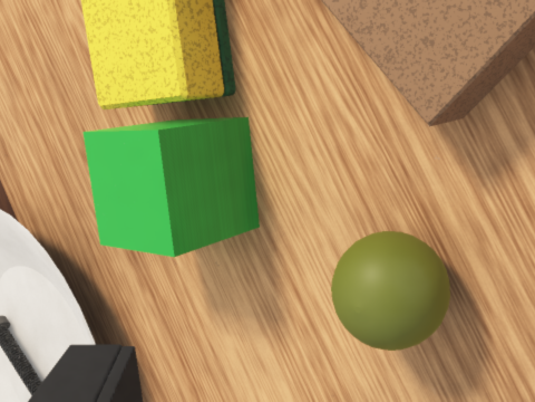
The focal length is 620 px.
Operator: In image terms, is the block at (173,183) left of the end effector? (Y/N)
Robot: Y
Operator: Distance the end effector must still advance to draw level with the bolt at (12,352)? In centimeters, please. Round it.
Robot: 25 cm
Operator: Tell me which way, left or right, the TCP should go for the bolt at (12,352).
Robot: left
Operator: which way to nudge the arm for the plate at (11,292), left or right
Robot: left
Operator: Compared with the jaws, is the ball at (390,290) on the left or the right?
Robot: right
